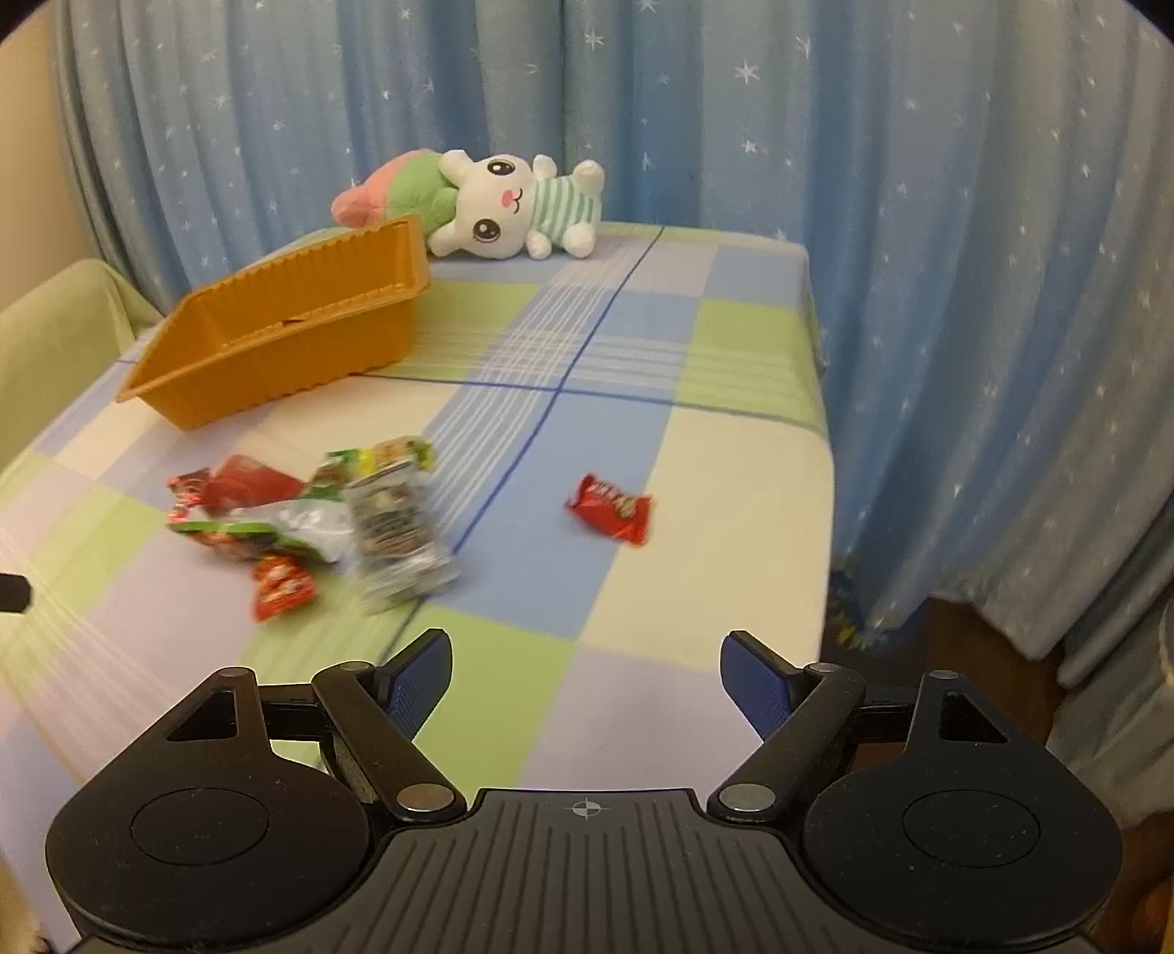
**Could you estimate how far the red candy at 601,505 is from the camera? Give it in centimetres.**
25.9

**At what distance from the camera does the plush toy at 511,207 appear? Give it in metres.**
0.512

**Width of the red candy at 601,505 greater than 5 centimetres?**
no

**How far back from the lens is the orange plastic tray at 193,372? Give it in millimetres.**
315

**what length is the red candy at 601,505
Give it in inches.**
1.5

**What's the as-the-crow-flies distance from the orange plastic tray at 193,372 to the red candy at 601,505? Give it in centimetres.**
31.2

